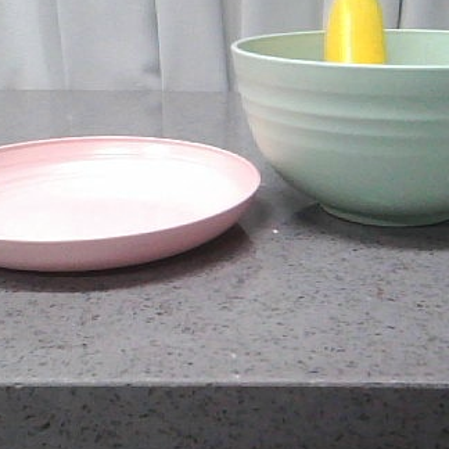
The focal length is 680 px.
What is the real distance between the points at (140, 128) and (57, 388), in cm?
64.7
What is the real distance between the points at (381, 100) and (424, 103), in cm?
2.0
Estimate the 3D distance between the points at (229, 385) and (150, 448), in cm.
4.1
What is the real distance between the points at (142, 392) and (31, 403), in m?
0.042
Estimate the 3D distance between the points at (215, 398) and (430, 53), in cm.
33.7
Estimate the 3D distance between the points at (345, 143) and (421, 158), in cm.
3.8
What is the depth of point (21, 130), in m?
0.876
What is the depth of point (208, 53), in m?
0.814
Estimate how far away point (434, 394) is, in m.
0.252
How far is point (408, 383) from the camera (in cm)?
25.2
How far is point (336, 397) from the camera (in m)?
0.253
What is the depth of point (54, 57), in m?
0.827
